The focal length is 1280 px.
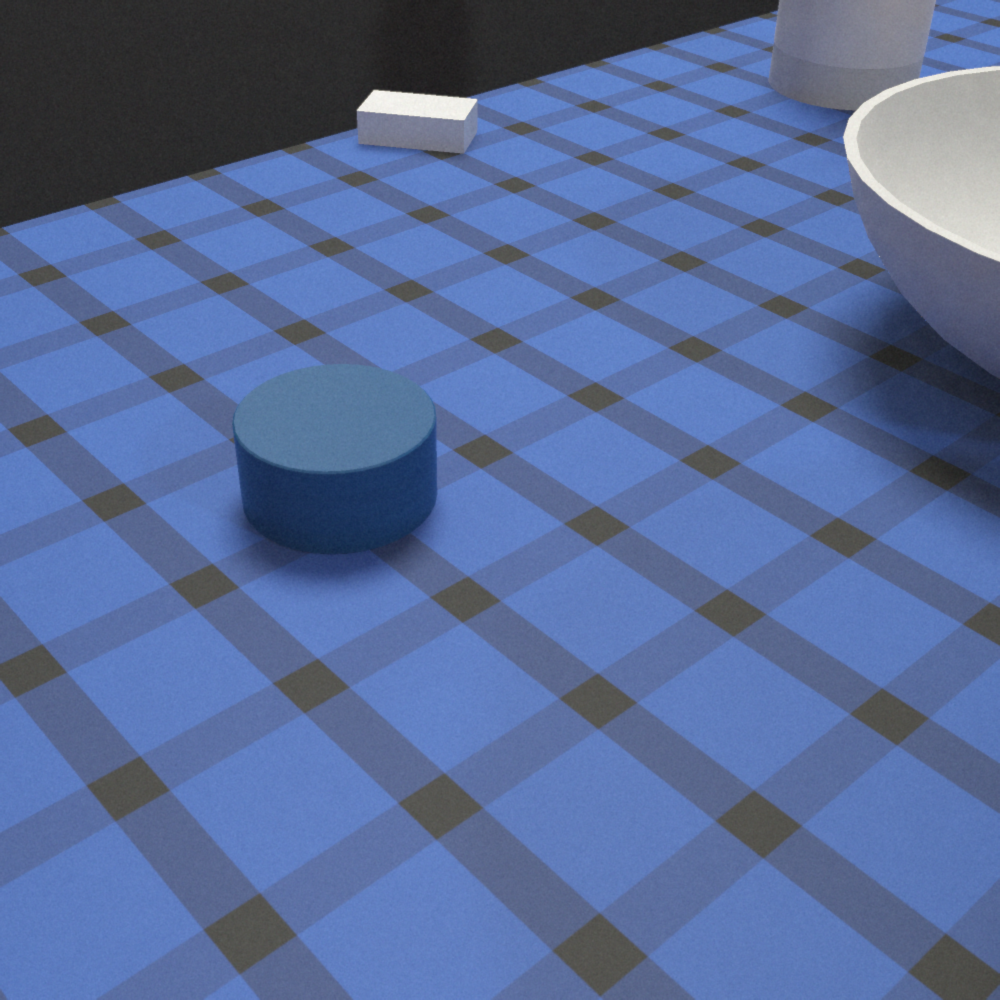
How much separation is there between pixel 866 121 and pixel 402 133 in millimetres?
165

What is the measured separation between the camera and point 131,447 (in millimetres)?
283

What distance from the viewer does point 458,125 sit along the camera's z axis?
421mm

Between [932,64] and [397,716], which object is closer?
[397,716]

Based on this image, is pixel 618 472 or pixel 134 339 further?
pixel 134 339

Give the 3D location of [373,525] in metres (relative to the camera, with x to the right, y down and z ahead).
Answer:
(-0.025, 0.005, 0.252)

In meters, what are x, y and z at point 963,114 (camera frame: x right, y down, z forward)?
(0.127, -0.106, 0.351)

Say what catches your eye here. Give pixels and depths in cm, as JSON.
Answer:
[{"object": "block", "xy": [417, 121], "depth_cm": 42.3}]

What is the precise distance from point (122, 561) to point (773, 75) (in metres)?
0.339

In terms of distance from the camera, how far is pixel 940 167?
34.9 cm

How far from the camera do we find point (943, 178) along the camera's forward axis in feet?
1.146

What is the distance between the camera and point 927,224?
26.8cm

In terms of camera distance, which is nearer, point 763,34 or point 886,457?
point 886,457

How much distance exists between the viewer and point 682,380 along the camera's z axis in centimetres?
31.1

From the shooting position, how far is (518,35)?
2.398ft

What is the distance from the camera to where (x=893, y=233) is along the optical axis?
0.280 m

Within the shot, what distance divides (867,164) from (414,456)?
0.151 meters

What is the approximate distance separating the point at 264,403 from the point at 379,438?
0.027m
